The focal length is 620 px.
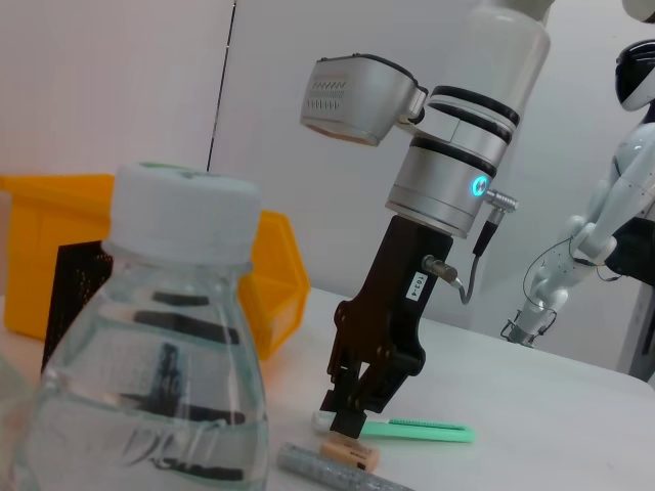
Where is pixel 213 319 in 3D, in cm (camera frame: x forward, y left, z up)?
(13.8, 2.4, -1.6)

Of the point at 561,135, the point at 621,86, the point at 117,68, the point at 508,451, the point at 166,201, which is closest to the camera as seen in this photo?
the point at 166,201

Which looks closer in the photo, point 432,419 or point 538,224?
point 432,419

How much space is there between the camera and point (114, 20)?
60.1cm

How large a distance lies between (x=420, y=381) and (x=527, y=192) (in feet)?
6.636

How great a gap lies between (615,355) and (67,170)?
2336mm

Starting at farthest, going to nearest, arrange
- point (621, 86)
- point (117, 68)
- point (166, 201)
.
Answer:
point (621, 86), point (117, 68), point (166, 201)

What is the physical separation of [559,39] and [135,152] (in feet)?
6.809

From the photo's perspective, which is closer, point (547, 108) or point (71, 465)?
point (71, 465)

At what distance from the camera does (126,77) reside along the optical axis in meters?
0.641

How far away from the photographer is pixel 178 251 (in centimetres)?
12.7

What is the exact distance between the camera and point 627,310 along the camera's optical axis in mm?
2380

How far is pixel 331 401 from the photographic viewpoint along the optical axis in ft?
1.395

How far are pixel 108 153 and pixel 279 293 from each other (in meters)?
0.245

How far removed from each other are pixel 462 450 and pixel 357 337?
0.113 metres

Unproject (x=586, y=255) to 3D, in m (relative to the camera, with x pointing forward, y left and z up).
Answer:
(1.783, -0.754, -0.021)

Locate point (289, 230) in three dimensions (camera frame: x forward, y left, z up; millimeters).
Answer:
(561, 29, 16)

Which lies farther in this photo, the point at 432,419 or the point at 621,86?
the point at 621,86

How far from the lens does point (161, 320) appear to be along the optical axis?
13.3 cm

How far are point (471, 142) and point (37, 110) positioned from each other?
37.3cm

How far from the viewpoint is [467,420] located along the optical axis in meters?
0.492

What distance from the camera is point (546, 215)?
7.940 feet

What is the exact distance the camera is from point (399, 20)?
2.560ft
